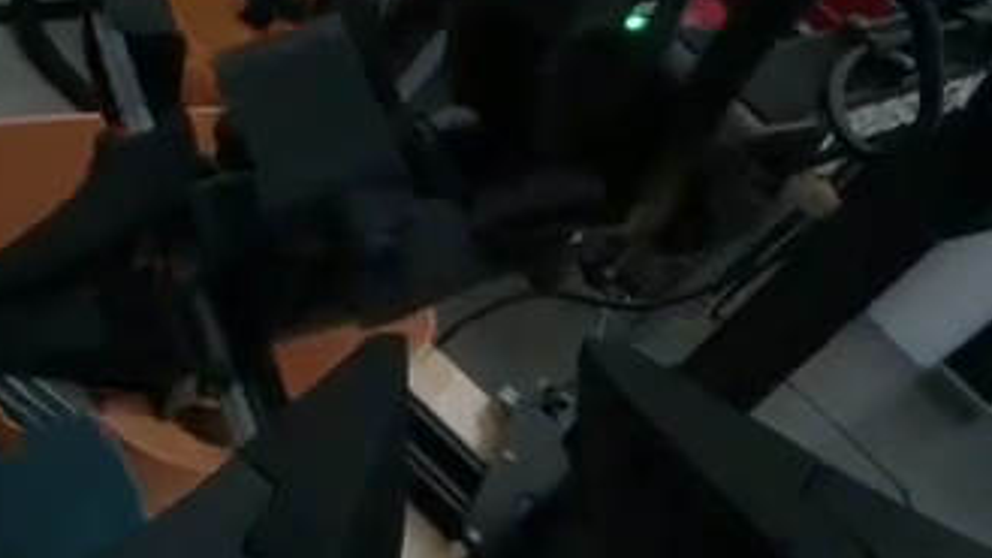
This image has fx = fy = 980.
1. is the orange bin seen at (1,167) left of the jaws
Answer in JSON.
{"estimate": true}
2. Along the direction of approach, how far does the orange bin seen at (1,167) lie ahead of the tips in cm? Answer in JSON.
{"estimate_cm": 32.4}
